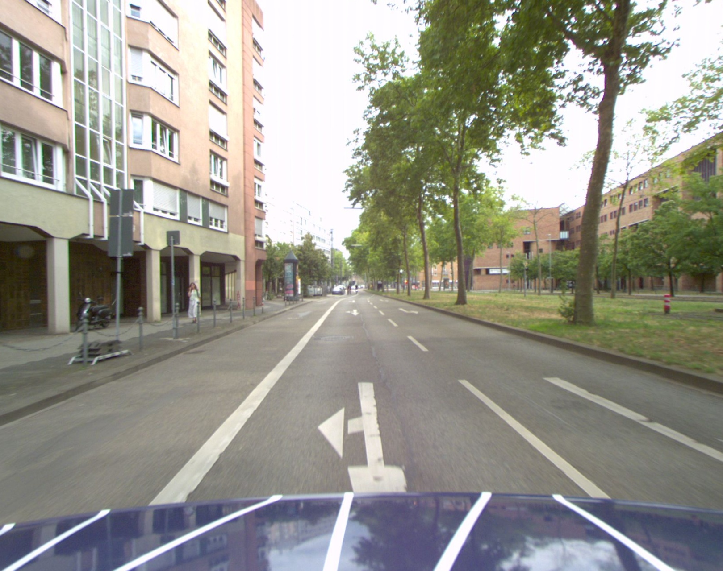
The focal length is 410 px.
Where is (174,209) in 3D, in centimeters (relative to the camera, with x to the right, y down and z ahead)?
(-870, -353, 1875)

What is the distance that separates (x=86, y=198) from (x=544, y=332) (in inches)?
600

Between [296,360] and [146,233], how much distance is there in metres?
11.1

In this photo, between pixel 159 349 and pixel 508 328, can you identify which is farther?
pixel 508 328

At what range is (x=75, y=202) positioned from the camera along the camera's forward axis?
13.3 metres

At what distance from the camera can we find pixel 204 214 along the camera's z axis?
21.1 metres

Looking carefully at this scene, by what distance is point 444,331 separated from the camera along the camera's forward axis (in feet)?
46.2

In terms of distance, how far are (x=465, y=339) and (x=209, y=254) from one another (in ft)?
52.5

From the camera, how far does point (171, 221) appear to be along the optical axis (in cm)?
1831

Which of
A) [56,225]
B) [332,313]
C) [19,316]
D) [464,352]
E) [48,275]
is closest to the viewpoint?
[464,352]

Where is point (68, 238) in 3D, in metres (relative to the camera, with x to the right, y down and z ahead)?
(-9.56, -1.52, 13.04)

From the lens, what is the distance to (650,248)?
4086 centimetres

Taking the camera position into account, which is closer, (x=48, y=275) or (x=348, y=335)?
(x=348, y=335)

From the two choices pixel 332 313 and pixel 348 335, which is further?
pixel 332 313

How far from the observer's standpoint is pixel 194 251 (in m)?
20.0

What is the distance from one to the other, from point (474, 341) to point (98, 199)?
13.7 m

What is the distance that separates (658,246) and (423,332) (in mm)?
38093

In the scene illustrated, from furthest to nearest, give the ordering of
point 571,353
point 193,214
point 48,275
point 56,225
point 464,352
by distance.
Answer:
point 193,214 → point 48,275 → point 56,225 → point 464,352 → point 571,353

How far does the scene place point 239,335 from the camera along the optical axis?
1450 cm

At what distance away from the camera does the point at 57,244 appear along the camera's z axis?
1265 cm

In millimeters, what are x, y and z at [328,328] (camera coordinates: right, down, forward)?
(-1295, 1693, 15992)

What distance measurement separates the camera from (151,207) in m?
17.2

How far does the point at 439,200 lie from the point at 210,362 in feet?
93.8
